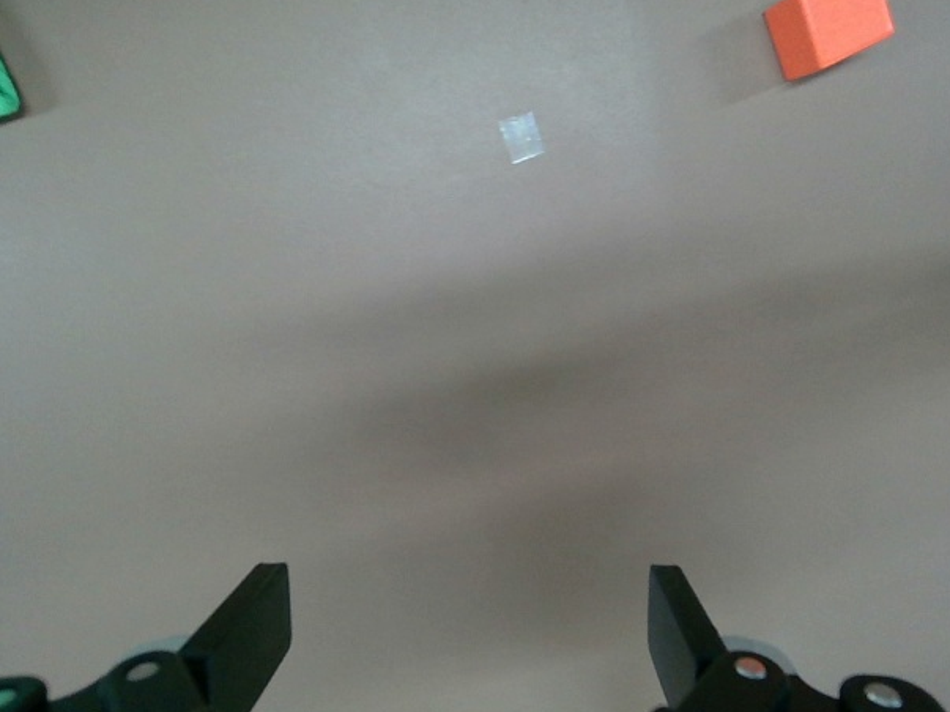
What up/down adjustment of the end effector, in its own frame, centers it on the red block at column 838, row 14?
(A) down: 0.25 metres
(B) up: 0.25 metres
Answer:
(B) up: 0.25 metres
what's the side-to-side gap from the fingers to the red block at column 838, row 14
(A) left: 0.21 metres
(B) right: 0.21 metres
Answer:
(B) right: 0.21 metres
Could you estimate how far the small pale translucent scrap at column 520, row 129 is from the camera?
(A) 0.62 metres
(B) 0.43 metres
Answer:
(B) 0.43 metres
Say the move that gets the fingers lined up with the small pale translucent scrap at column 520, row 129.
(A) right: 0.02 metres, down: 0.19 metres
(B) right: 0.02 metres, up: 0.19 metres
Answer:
(B) right: 0.02 metres, up: 0.19 metres
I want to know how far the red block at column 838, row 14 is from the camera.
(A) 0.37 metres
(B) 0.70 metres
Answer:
(A) 0.37 metres
